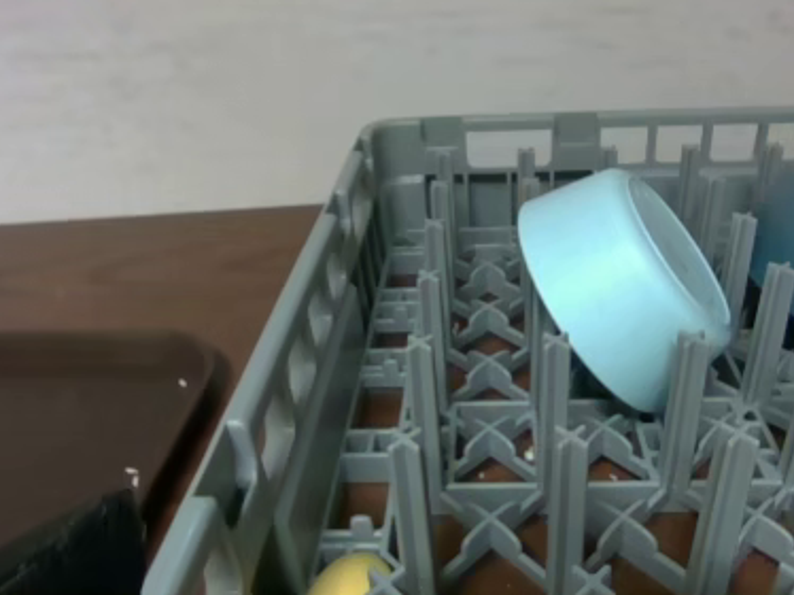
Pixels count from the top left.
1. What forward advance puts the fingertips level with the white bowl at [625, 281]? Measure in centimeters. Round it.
about 19 cm
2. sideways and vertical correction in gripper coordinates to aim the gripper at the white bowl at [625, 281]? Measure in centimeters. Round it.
right by 6 cm; down by 4 cm
